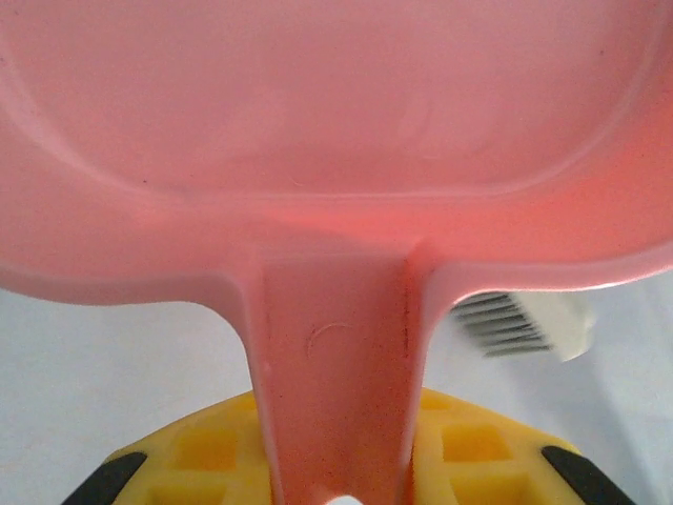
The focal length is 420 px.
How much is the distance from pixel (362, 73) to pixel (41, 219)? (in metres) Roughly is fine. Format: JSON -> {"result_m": 0.06}
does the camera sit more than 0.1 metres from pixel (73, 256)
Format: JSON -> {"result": false}
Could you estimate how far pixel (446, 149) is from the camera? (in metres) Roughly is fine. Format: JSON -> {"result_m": 0.08}
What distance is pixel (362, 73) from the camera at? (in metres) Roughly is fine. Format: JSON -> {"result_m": 0.08}
